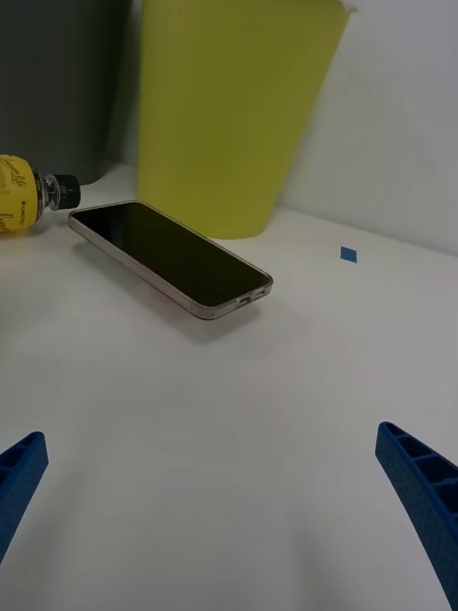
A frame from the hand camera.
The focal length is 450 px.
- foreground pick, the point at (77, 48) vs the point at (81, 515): the point at (81, 515)
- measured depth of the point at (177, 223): 38.8 cm
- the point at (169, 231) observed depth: 37.1 cm
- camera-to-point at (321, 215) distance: 61.7 cm
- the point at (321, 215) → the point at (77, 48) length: 35.6 cm
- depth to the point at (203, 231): 47.2 cm
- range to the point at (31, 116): 43.9 cm
